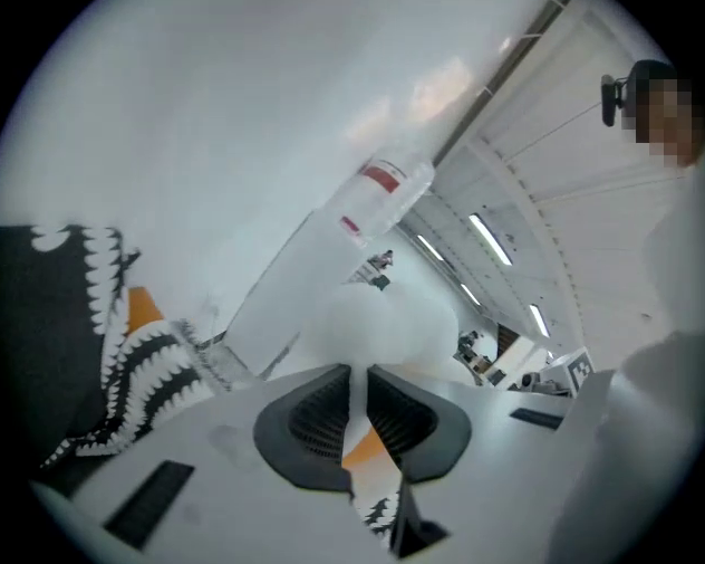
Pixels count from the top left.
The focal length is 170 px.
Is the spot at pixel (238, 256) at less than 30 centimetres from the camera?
no
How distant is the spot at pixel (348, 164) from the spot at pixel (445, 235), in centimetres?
~455.8 centimetres
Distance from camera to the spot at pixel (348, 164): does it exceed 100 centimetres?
no
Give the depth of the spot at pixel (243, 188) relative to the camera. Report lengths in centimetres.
~28.0 centimetres
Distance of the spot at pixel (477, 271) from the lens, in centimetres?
~421.9 centimetres
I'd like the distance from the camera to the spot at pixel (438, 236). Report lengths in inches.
~180.3 inches
